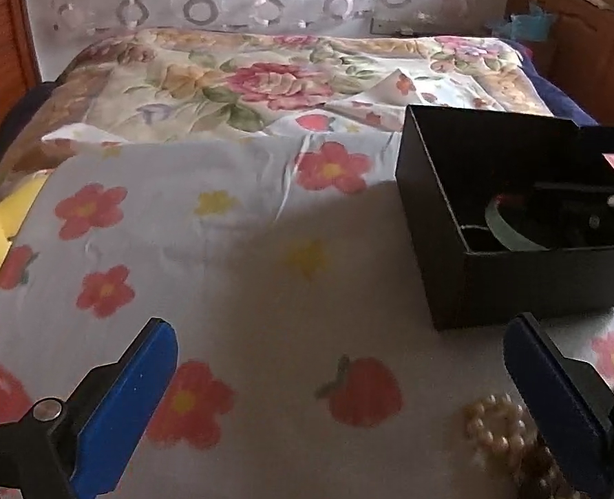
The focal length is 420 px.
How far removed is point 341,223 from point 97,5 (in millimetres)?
1979

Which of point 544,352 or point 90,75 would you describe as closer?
point 544,352

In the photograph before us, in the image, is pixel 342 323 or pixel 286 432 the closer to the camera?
pixel 286 432

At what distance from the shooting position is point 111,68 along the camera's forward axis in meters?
0.946

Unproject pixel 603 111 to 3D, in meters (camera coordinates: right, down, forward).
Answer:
(1.204, -0.537, 1.350)

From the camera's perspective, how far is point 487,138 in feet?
0.841

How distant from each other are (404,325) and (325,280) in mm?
48

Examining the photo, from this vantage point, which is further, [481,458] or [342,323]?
[342,323]

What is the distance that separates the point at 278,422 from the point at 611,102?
5.829 ft

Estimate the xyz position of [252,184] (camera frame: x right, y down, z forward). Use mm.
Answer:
(-36, -43, 277)

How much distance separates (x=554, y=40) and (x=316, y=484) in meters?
2.028

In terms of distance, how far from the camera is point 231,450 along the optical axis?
0.528 feet

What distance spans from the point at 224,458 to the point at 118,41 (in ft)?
3.984

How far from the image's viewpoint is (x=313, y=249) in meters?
0.239

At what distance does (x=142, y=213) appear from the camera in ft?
0.840

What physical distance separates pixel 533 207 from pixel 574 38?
1.834m

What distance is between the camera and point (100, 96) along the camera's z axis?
840 millimetres

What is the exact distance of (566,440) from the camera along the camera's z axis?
0.227 feet

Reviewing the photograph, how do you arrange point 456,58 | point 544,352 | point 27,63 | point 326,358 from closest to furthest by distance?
point 544,352 < point 326,358 < point 27,63 < point 456,58

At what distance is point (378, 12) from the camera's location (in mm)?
1798

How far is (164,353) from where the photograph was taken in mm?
106

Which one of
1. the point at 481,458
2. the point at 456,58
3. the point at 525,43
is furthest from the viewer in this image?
the point at 525,43

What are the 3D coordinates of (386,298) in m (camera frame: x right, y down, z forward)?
(0.041, 0.026, 0.216)
